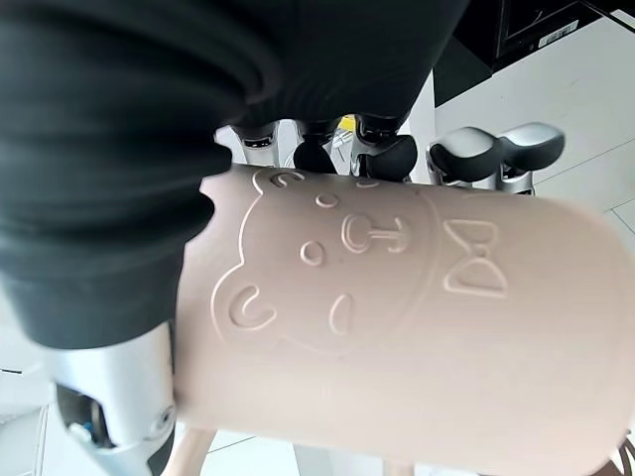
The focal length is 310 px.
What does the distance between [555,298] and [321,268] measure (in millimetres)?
69

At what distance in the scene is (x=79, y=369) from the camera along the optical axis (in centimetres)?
6.8

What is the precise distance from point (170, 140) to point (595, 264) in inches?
4.79

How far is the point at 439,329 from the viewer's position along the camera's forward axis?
91mm

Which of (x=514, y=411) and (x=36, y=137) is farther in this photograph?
(x=514, y=411)

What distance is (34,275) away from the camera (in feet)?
0.18

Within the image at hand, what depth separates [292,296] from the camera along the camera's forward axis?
0.10 m

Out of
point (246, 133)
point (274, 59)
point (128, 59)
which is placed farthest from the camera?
point (246, 133)

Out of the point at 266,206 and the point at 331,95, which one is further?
the point at 266,206

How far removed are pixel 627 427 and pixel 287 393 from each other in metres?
0.10

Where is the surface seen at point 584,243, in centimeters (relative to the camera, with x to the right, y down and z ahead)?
(8.9, -0.4, 9.8)

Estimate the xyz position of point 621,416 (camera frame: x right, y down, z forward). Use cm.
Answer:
(8.7, 4.4, 8.3)

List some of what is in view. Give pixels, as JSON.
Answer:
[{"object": "embossed pink mug", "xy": [398, 328]}]

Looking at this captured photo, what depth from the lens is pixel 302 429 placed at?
9.9 cm

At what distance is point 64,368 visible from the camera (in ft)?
0.22

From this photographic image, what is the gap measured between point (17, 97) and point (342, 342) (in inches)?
3.40

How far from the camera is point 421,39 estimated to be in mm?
74

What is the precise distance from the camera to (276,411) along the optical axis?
0.314 feet
